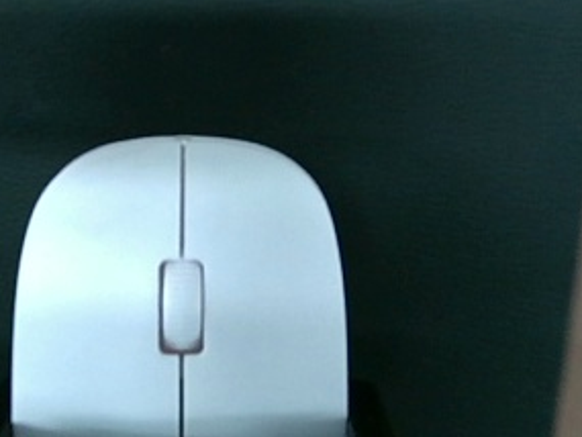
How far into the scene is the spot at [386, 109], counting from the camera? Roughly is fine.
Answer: 17 cm.
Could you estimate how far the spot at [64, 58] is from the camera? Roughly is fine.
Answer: The camera is 16 cm from the spot at [64, 58].
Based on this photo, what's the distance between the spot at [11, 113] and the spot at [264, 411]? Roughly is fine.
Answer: roughly 8 cm
